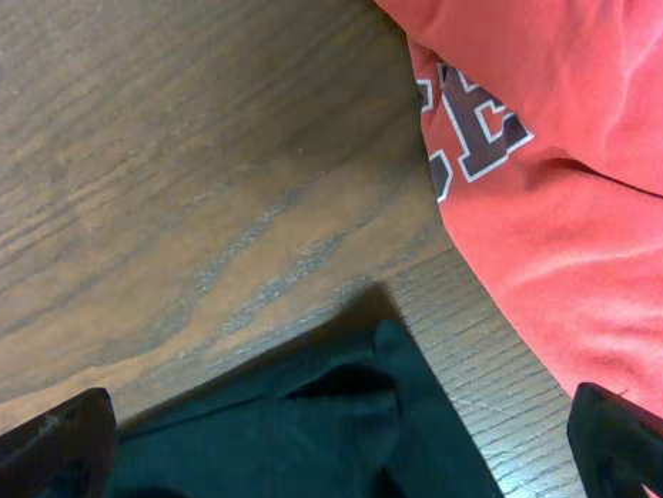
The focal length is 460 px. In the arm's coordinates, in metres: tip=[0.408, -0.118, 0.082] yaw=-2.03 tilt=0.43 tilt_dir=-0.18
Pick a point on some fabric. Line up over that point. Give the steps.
Fabric: pixel (616, 166)
Where the gripper would land: (367, 339)
Error right in the image ≈ 0.087 m
Error up in the image ≈ 0.065 m
Image right, in the arm's axes = (cos(yaw), sin(yaw)) = (cos(-2.03), sin(-2.03)) = (-0.443, -0.896)
Image up, in the arm's axes = (-sin(yaw), cos(yaw)) = (0.896, -0.443)
Move = error right × image right + error up × image up = 0.087 × (-0.443, -0.896) + 0.065 × (0.896, -0.443) = (0.020, -0.107) m
New position = tip + move = (0.408, -0.118) + (0.020, -0.107) = (0.428, -0.225) m
Distance to move = √(0.020² + (-0.107)²) = 0.109 m
Lined up already (within 0.02 m)? 0.109 ≥ 0.02, so no
